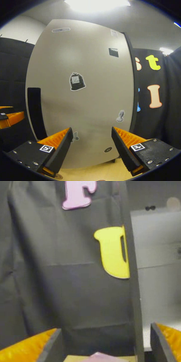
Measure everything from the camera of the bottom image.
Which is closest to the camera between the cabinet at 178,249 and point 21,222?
Out of the cabinet at 178,249 and point 21,222, closest to the camera is the cabinet at 178,249.
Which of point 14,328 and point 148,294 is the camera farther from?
Given point 14,328 and point 148,294, the farther one from the lens is point 14,328.
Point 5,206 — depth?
The distance between the lens and point 5,206 is 1.067 m.
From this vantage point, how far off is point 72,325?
The distance from the camera to point 72,325 comes out to 1.074 m.
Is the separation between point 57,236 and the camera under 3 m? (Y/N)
Y
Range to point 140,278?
From the lens, point 140,278 is about 0.671 m away.
